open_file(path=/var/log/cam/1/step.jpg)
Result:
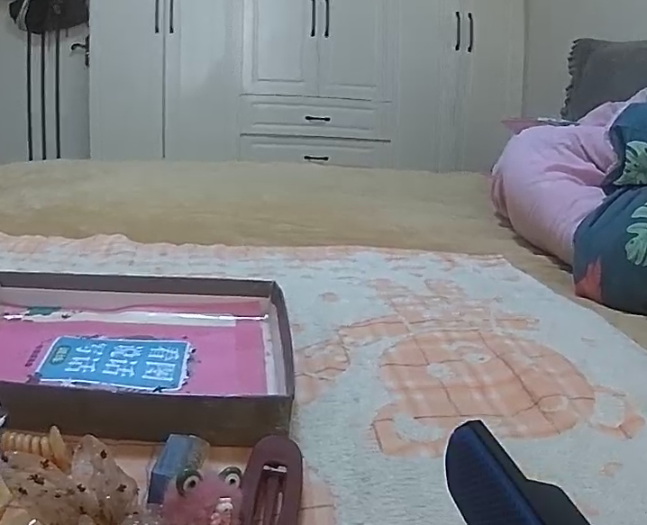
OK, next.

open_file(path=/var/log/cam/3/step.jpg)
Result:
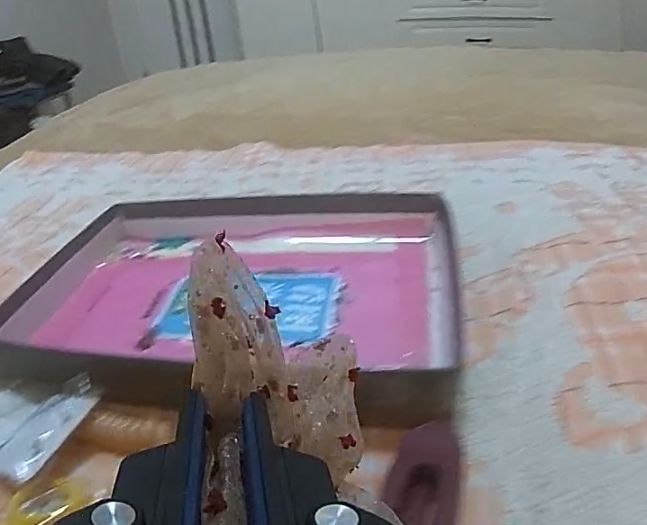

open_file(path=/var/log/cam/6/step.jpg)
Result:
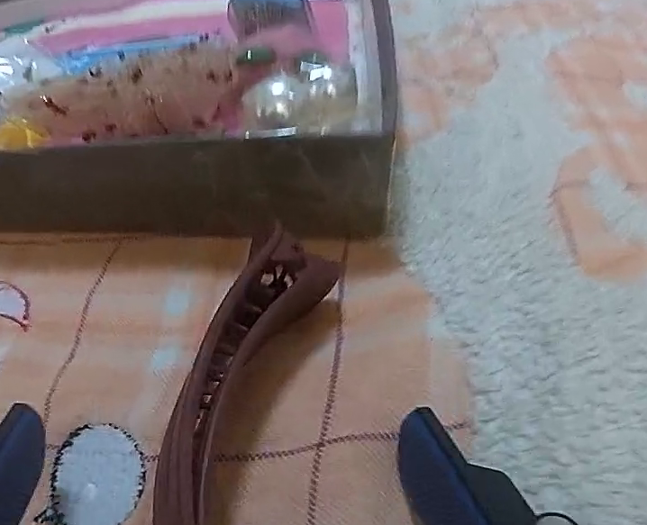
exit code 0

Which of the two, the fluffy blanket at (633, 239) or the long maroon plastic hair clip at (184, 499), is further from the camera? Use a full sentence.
Between the fluffy blanket at (633, 239) and the long maroon plastic hair clip at (184, 499), the more distant from the lens is the fluffy blanket.
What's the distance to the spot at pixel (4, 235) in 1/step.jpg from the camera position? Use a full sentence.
The camera is separated from the spot at pixel (4, 235) in 1/step.jpg by 75.8 cm.
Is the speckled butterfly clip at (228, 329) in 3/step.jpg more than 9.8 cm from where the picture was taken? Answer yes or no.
Yes
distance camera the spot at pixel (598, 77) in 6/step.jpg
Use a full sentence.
Measured from the camera, the spot at pixel (598, 77) in 6/step.jpg is 24.4 cm away.
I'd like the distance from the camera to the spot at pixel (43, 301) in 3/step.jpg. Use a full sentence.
The spot at pixel (43, 301) in 3/step.jpg sits 38.5 cm from the camera.
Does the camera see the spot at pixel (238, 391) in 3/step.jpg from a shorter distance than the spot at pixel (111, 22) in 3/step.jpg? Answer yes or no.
Yes
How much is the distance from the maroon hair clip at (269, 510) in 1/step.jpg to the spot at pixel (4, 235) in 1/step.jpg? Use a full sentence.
The actual distance between the maroon hair clip at (269, 510) in 1/step.jpg and the spot at pixel (4, 235) in 1/step.jpg is close to 70.1 cm.
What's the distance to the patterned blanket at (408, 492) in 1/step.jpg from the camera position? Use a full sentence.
Seen from the camera, the patterned blanket at (408, 492) in 1/step.jpg lies at a depth of 30.7 cm.
